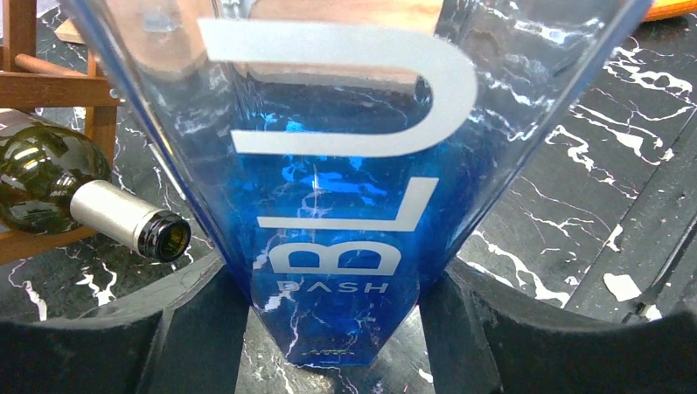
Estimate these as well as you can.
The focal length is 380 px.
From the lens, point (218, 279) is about 10.1 cm away.
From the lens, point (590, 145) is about 30.4 cm away.
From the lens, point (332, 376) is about 23.7 cm away.
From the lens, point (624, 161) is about 29.3 cm away.
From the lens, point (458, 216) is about 7.6 cm away.
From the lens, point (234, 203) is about 7.1 cm away.
